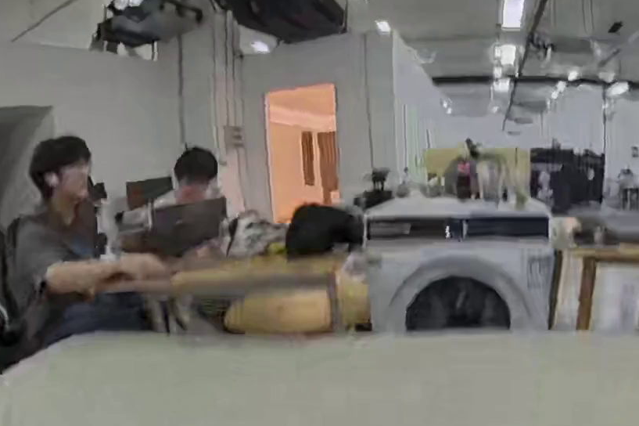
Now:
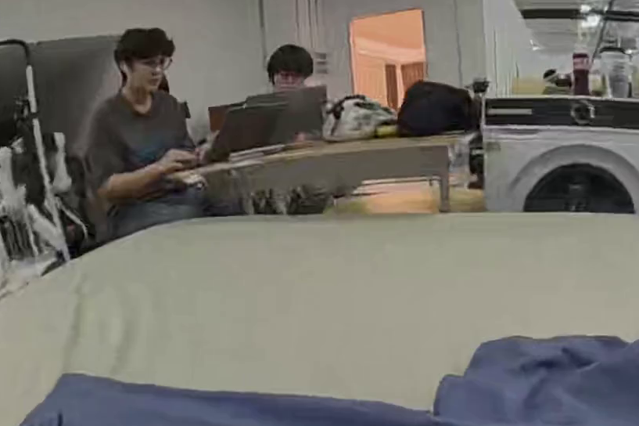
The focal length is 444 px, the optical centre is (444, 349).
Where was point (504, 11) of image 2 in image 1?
[415, 82]
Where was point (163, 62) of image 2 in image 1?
[85, 164]
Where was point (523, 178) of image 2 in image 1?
[404, 291]
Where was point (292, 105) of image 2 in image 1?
[193, 220]
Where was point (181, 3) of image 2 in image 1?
[105, 73]
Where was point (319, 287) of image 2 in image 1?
out of view
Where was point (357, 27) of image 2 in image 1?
[273, 99]
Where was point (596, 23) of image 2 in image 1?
[506, 87]
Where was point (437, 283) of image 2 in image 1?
out of view
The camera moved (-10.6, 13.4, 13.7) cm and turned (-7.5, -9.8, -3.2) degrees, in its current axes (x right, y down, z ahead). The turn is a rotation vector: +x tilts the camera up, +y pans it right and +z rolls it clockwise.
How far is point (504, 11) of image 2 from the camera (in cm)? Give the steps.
Same point in image 1: (415, 82)
Lens distortion: too large to triangulate
Estimated depth ≈ 569.6 cm
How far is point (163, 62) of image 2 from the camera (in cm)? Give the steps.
Same point in image 1: (85, 164)
Lens distortion: too large to triangulate
Estimated depth ≈ 123.2 cm
